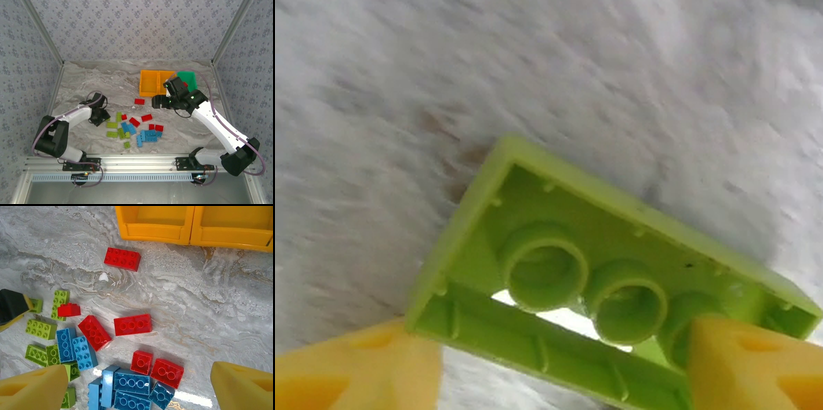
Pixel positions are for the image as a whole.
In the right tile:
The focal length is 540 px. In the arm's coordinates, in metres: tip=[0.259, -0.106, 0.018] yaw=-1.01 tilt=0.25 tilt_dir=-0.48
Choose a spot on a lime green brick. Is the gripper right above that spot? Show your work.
Lime green brick: pixel (576, 265)
Spot straight below the gripper: (562, 346)
Error right in the picture ≈ 0.001 m
Error up in the picture ≈ 0.017 m
Picture right, in the arm's axes = (cos(yaw), sin(yaw)) = (cos(-1.01), sin(-1.01)) = (0.532, -0.847)
Picture up, in the arm's axes = (-sin(yaw), cos(yaw)) = (0.847, 0.532)
Move = error right × picture right + error up × picture up = 0.001 × (0.532, -0.847) + 0.017 × (0.847, 0.532) = (0.015, 0.008) m
New position = tip + move = (0.259, -0.106) + (0.015, 0.008) = (0.274, -0.098) m
Distance to move = √(0.015² + 0.008²) = 0.017 m
Lined up (within 0.02 m)? 0.017 < 0.02, so yes
